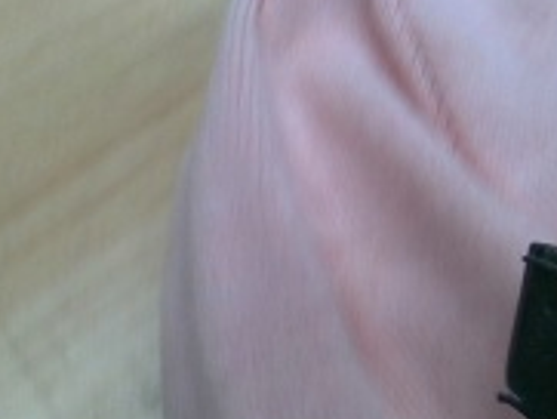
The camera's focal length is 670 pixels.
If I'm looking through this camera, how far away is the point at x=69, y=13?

20.0 cm.

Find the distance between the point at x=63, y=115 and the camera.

18.4 cm.

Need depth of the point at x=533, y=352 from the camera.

10.0 cm.

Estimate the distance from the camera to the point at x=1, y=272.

16.2 cm.

